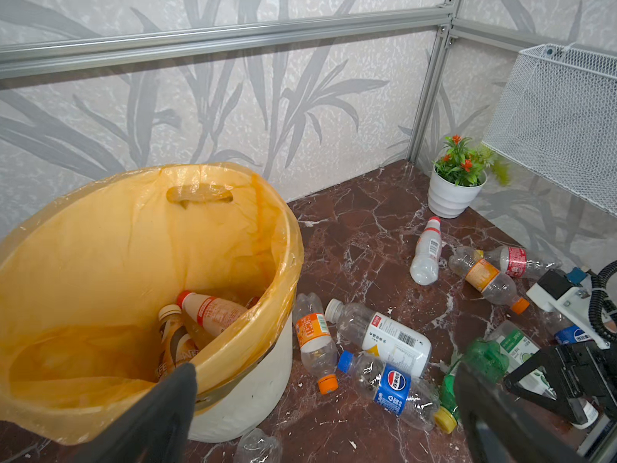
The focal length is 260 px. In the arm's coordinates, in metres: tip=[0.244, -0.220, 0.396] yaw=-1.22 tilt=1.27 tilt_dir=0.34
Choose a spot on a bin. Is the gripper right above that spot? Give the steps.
Bin: at (154, 232)
Spot straight below the gripper: below the image
Error right in the image ≈ -0.231 m
Error up in the image ≈ 0.223 m
Image right, in the arm's axes = (cos(yaw), sin(yaw)) = (cos(-1.22), sin(-1.22)) = (0.344, -0.939)
Image up, in the arm's axes = (-sin(yaw), cos(yaw)) = (0.939, 0.344)
Move = error right · image right + error up · image up = -0.231 · (0.344, -0.939) + 0.223 · (0.939, 0.344) = (0.130, 0.294) m
New position = tip + move = (0.244, -0.220) + (0.130, 0.294) = (0.374, 0.074) m
Length of the move = √(0.130² + 0.294²) = 0.321 m
Lined up (within 0.02 m)? 0.321 ≥ 0.02, so no
